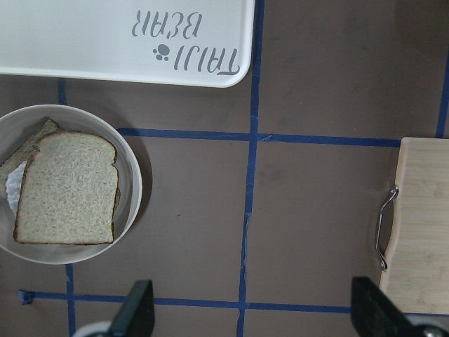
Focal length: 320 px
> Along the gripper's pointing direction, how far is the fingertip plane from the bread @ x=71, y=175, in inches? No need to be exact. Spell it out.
ten inches
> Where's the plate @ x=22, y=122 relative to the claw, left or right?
left
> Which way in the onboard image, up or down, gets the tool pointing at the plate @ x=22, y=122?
up
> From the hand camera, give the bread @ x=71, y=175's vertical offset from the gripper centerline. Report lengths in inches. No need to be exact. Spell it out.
up by one inch
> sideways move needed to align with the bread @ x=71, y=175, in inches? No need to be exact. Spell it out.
left by eight inches
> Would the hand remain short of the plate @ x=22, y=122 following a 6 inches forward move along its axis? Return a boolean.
true
